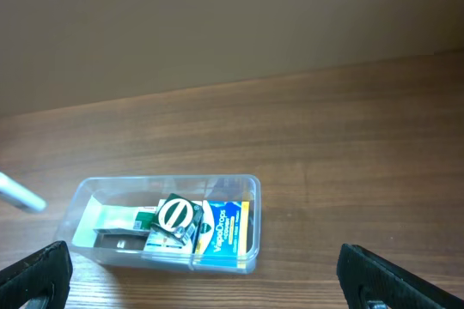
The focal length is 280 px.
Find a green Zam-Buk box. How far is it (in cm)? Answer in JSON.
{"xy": [176, 220], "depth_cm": 43.3}
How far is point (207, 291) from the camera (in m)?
0.425
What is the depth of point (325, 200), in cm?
48.0
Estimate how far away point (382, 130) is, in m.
0.548
